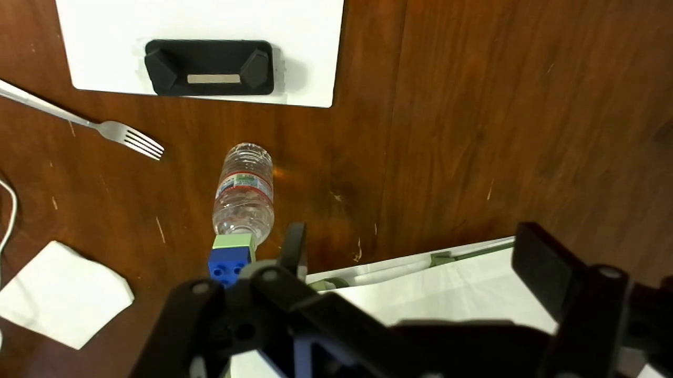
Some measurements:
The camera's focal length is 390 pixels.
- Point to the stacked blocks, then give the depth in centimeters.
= (x=229, y=257), 32.0 centimetres
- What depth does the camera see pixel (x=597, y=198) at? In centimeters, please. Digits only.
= 67.0
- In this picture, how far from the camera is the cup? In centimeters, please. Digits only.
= No cup visible
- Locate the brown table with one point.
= (x=447, y=157)
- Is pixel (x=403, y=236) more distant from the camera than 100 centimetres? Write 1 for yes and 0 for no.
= 0
